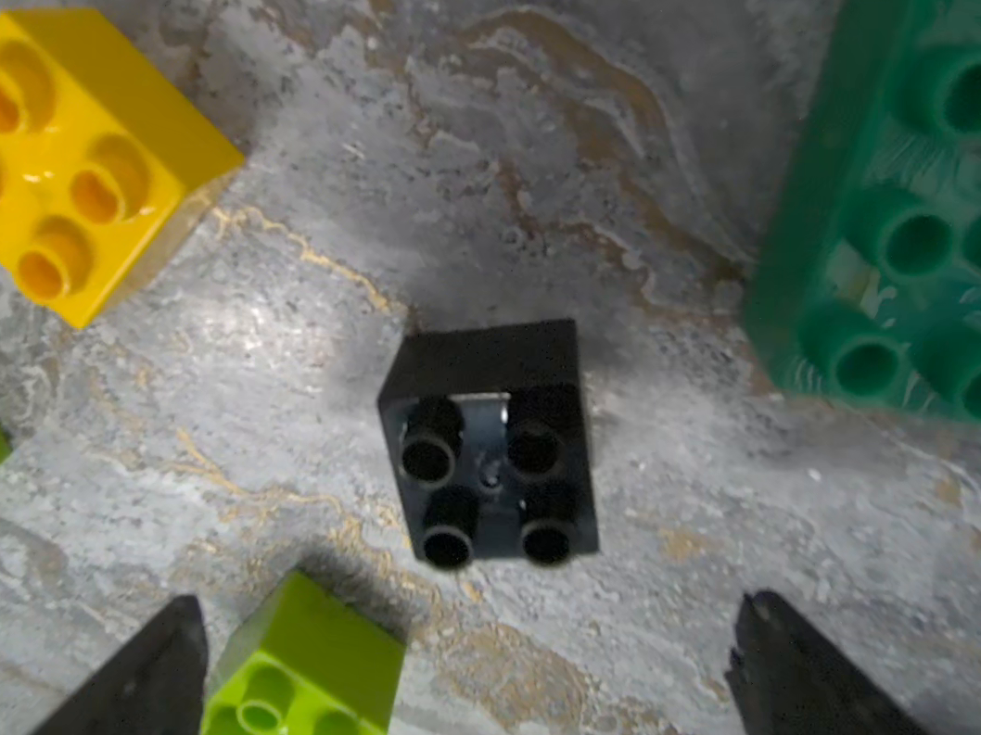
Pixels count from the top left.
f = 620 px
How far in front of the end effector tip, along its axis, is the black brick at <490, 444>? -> 1.3 centimetres
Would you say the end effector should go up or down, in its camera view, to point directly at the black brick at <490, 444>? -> up
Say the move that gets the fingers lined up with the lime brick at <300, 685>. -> 3.6 centimetres to the left and 3.3 centimetres down
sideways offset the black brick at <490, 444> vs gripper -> 0.1 centimetres to the right
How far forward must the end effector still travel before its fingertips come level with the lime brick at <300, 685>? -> 1.3 centimetres
